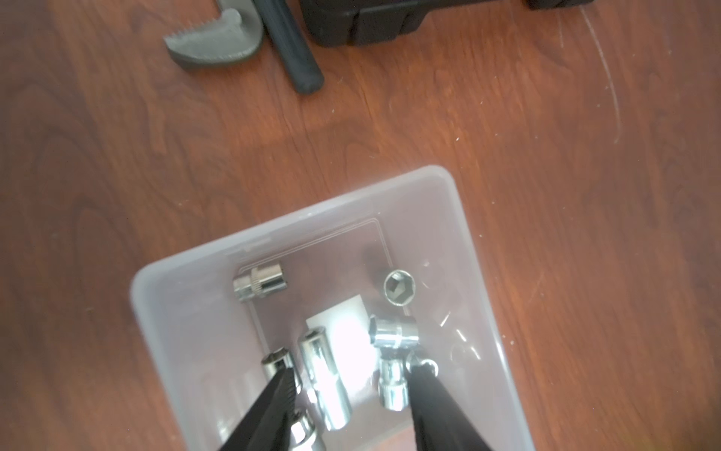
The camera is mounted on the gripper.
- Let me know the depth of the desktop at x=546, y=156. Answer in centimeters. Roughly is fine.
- 19 cm
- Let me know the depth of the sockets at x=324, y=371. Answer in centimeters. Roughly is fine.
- 14 cm
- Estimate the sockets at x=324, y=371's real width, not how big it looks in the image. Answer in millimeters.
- 17 mm
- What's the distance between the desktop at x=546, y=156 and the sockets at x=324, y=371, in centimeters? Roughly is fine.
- 21 cm
